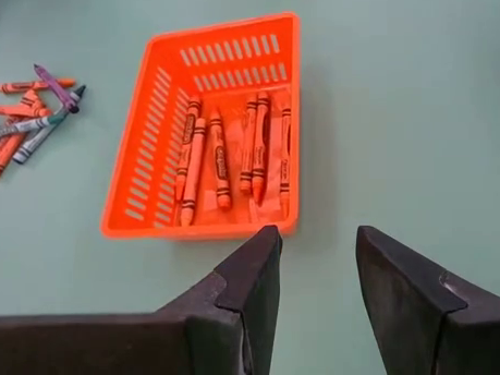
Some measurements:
Numbering them 1 and 2 from the right in this photo, which gets number 1, the orange crayon @ <215, 122> or the purple crayon @ <70, 104>?
Answer: The orange crayon
Of left or right, which half of the picture lacks the purple crayon @ <70, 104>?
Answer: Right
If I slice the image with a vertical cut through the gripper, which piece, right or left, would contain the orange crayon @ <215, 122>?
Answer: Left
